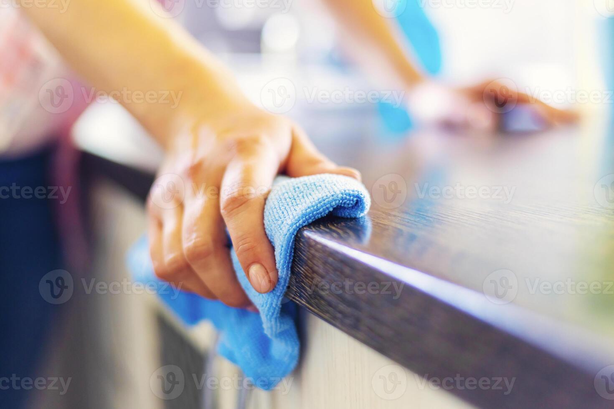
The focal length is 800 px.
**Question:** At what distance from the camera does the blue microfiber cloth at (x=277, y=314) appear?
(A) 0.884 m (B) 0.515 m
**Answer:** B

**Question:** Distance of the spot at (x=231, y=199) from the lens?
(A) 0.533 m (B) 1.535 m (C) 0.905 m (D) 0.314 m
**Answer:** A

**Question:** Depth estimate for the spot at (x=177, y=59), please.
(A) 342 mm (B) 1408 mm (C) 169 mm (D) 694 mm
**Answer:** D

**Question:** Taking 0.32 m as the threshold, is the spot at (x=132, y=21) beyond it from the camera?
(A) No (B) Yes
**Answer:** B

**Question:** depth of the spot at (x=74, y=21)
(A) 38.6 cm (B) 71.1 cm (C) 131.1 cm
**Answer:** B

